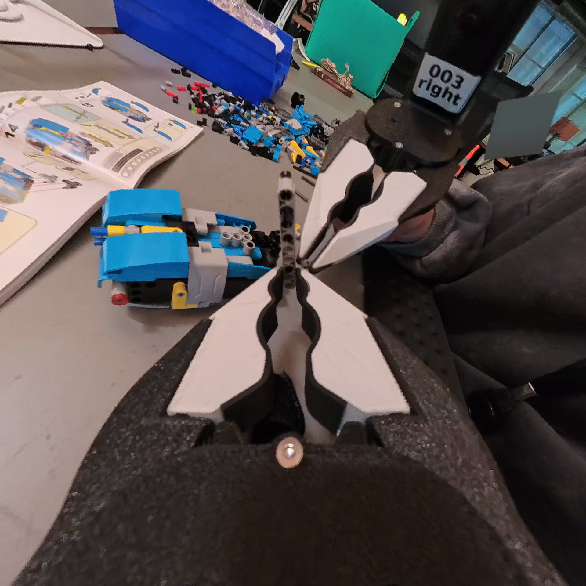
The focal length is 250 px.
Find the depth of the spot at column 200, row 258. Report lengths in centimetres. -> Maybe 15.6 centimetres.
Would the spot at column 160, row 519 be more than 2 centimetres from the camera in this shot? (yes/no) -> yes
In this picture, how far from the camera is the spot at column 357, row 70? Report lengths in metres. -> The depth is 1.149 metres.
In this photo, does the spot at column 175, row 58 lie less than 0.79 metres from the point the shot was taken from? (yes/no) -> yes
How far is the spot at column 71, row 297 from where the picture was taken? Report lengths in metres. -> Somewhere near 0.158 metres.
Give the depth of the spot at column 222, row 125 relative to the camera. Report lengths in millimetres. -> It's 381 millimetres away.
